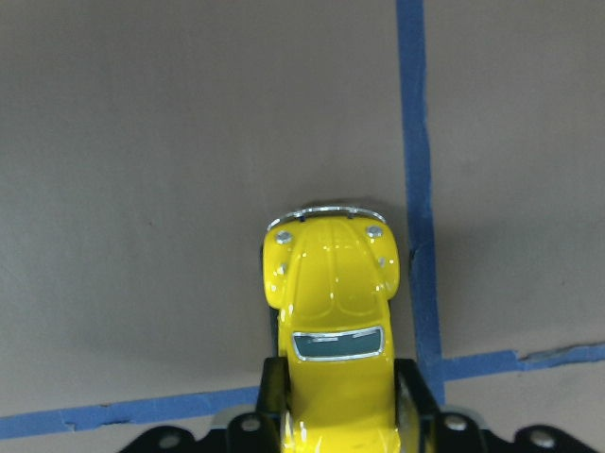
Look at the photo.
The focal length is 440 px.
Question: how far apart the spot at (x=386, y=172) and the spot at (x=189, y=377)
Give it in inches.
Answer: 4.4 in

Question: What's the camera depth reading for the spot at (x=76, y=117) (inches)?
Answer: 6.1 in

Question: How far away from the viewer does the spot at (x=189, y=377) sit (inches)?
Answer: 6.8 in

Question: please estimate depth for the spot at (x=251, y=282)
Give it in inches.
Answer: 6.7 in

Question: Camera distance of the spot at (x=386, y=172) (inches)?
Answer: 6.6 in

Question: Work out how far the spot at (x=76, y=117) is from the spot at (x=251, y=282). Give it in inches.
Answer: 3.4 in

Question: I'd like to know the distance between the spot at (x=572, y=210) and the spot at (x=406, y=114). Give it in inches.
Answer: 3.1 in

